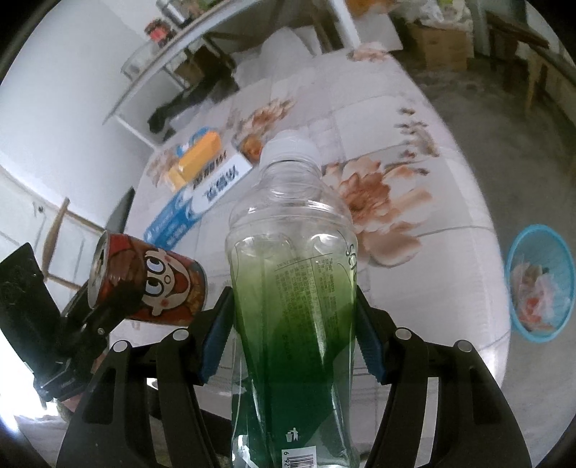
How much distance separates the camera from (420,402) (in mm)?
43

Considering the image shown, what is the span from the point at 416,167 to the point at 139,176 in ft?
5.913

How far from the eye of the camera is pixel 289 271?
3.82 inches

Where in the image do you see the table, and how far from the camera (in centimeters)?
[396,216], 14.9 centimeters

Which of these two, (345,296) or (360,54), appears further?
(360,54)

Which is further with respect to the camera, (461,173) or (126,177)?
(126,177)

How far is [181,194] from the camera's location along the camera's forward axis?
24.7 cm

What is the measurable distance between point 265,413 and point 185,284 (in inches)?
4.96

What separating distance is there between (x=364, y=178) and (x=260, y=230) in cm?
11.3

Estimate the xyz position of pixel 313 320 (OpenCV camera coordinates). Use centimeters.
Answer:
(0.9, 3.5, 9.2)

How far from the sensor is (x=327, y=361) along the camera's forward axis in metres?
0.088

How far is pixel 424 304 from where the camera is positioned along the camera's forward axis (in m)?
0.125

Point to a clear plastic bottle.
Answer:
[292, 288]

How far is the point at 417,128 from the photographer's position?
185 millimetres

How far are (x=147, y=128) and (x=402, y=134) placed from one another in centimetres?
126.0

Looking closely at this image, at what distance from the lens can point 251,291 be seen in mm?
98

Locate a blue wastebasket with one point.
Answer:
(540,284)

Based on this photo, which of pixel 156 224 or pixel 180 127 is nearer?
pixel 156 224

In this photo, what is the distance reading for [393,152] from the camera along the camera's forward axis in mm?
174

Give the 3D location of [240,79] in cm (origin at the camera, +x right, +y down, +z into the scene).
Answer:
(-25.6, -78.5, 86.8)
